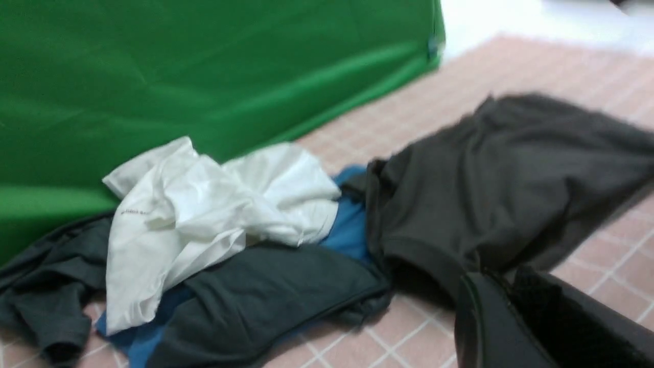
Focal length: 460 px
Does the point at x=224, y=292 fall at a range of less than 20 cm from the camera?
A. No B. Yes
A
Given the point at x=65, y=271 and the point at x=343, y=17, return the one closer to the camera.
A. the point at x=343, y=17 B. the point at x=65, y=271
B
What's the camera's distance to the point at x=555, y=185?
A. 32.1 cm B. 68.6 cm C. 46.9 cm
C
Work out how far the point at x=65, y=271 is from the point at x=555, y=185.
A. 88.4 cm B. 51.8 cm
B
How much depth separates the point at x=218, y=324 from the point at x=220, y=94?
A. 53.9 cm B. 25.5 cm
B
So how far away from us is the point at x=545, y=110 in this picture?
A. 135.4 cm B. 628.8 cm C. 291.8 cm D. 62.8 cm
D
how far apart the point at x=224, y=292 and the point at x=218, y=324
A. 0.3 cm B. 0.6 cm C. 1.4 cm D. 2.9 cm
D
